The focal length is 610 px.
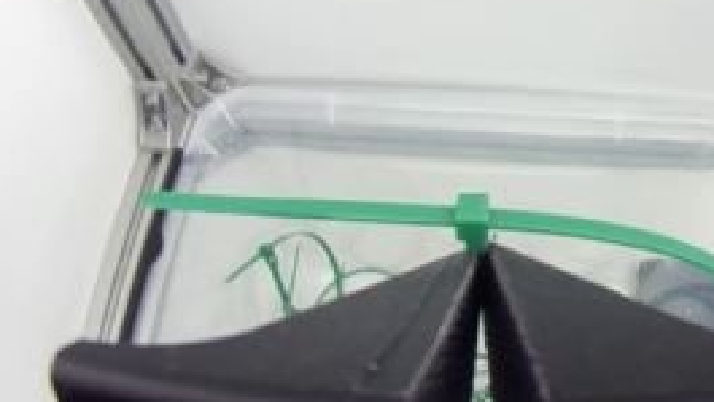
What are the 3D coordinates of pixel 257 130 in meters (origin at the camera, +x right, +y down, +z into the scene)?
(-0.055, -0.037, 0.332)

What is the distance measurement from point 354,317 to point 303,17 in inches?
15.59

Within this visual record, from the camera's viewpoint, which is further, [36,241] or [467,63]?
[467,63]

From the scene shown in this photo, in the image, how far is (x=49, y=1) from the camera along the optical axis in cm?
34.7

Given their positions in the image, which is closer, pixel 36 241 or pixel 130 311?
pixel 36 241

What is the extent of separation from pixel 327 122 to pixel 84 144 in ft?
0.677

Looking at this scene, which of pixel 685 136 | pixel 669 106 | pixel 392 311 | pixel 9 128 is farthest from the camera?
pixel 669 106

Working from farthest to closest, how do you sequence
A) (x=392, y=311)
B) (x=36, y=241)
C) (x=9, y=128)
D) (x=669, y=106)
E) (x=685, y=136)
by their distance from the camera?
(x=669, y=106) > (x=36, y=241) > (x=9, y=128) > (x=685, y=136) > (x=392, y=311)

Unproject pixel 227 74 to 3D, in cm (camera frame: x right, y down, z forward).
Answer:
(-11.5, -10.6, 51.7)

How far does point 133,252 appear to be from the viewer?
44.9 centimetres

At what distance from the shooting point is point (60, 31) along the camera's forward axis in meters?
0.364

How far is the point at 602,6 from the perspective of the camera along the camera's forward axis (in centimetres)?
36.7

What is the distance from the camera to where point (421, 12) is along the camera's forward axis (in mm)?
408

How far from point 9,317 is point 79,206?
10.0cm

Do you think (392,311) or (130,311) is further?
(130,311)

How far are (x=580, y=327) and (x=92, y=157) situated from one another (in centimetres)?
42.1

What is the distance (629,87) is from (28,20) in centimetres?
43.1

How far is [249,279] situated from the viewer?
450 mm

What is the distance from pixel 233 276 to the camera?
1.458ft

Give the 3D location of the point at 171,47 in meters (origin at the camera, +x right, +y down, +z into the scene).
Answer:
(-0.148, -0.113, 0.453)

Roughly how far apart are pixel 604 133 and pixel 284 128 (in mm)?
166

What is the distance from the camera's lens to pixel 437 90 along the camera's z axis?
0.480 meters

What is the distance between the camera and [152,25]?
1.372ft
